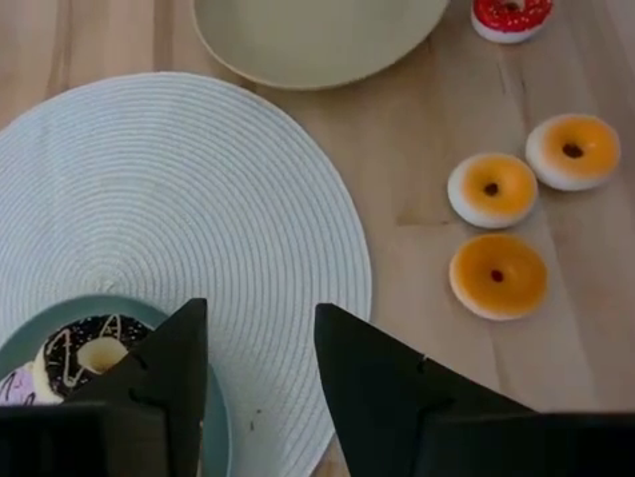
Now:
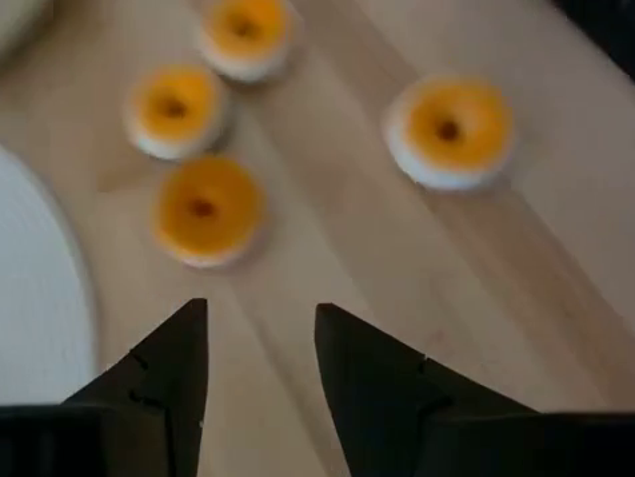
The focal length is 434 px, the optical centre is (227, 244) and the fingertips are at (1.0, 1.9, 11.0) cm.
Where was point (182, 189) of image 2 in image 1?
[486, 255]
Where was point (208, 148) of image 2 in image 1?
[505, 227]
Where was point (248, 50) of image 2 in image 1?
[569, 166]
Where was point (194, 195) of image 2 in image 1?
[494, 264]
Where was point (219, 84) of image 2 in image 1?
[534, 183]
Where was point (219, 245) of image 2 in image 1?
[498, 305]
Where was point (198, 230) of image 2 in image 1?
[486, 289]
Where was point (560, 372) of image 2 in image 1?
out of view
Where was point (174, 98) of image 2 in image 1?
[493, 180]
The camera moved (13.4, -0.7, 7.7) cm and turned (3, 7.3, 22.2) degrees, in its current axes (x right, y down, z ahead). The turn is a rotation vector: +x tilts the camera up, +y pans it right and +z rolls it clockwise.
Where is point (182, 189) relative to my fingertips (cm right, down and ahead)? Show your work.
Same point in image 1: (486, 255)
Lens distortion: small
With the camera's turn undone = (486, 255) rotated by (-3, -7.3, -22.2) degrees = (407, 194)
Parallax in x = 407 - 182 = 225 px
Pixels from centre = 407 - 227 = 180 px
Depth = (focal length · move right - pixels from centre · move ahead) / parallax = (434 · 13.4 - 180 · 7.7) / 225 = (5815.6 - 1386) / 225 = 4429.6 / 225 = 19.7 cm
Right of the camera = (x - centre x) · depth / focal length = (182 - 227) · 19.7 / 434 = -2.0 cm
Down from the camera = (y - centre y) · depth / focal length = (189 - 244) · 19.7 / 434 = -2.5 cm
From the fingertips = (right, down, depth) - fingertips = (-2.0, -2.5, 19.7) - (1.0, 1.9, 11.0) = (-3.0, -4.4, 8.7) cm
Between the fingers? no
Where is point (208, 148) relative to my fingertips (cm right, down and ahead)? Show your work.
Same point in image 1: (505, 227)
Lens distortion: small
With the camera's turn undone = (505, 227) rotated by (-3, -7.3, -22.2) degrees = (412, 163)
Parallax in x = 412 - 208 = 204 px
Pixels from centre = 412 - 227 = 185 px
Depth = (focal length · move right - pixels from centre · move ahead) / parallax = (434 · 13.4 - 185 · 7.7) / 204 = (5815.6 - 1424.5) / 204 = 4391.1 / 204 = 21.5 cm
Right of the camera = (x - centre x) · depth / focal length = (208 - 227) · 21.5 / 434 = -0.9 cm
Down from the camera = (y - centre y) · depth / focal length = (148 - 244) · 21.5 / 434 = -4.8 cm
From the fingertips = (right, down, depth) - fingertips = (-0.9, -4.8, 21.5) - (1.0, 1.9, 11.0) = (-1.9, -6.7, 10.5) cm
Between the fingers? no
